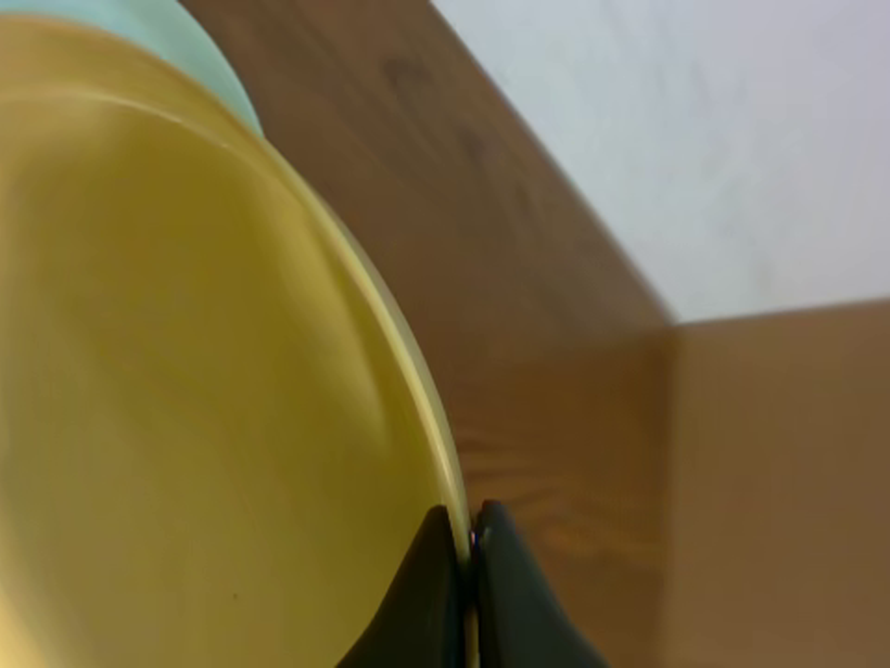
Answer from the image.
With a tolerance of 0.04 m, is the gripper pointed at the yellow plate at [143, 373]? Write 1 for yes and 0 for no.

0

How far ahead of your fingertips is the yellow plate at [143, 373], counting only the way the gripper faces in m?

approx. 0.044 m

